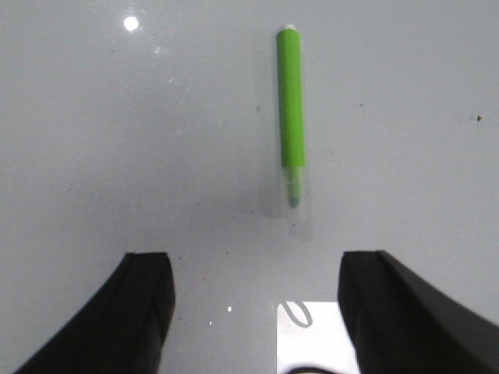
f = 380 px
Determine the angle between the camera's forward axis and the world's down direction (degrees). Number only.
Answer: 7
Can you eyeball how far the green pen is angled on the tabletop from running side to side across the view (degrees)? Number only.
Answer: 89
